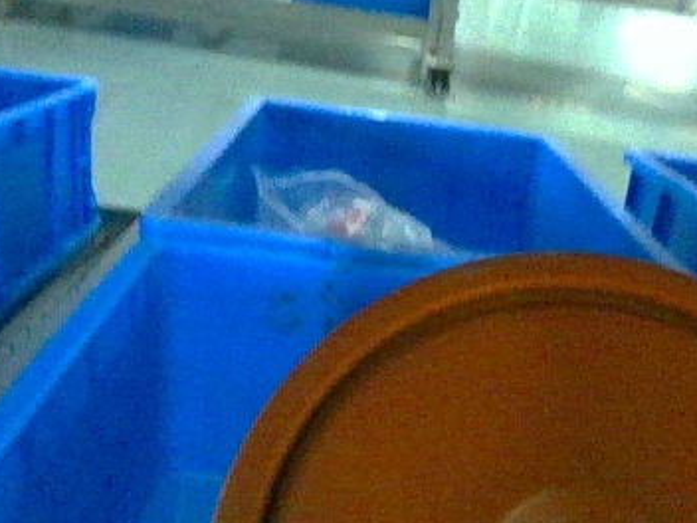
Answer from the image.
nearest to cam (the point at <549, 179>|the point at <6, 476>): The point at <6, 476>.
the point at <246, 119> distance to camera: 80cm.
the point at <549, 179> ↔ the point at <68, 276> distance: 51cm.
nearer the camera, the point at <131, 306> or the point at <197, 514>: The point at <131, 306>.
